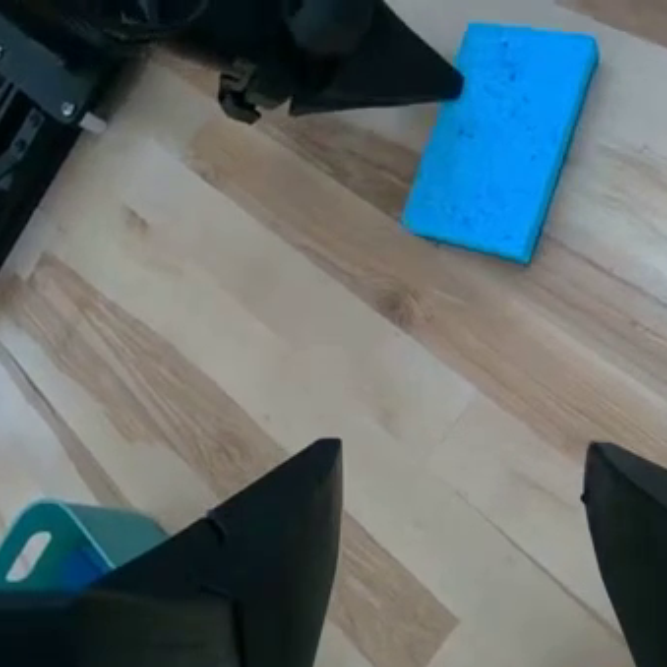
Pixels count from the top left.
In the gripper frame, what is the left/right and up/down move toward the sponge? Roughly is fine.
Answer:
0.03m right, 0.05m up
